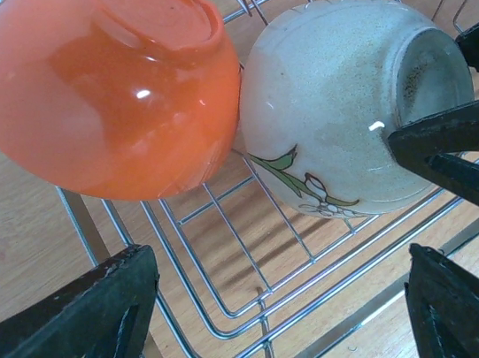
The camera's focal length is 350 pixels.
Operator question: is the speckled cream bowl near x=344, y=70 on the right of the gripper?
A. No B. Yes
B
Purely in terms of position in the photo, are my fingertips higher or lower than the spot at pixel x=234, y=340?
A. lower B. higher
B
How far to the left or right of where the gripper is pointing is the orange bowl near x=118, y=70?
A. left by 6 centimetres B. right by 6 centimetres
A
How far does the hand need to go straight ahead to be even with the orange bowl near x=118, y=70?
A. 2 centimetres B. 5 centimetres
B
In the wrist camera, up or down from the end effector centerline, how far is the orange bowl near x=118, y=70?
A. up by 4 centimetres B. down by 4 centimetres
A
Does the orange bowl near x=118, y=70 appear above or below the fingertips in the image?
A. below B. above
B
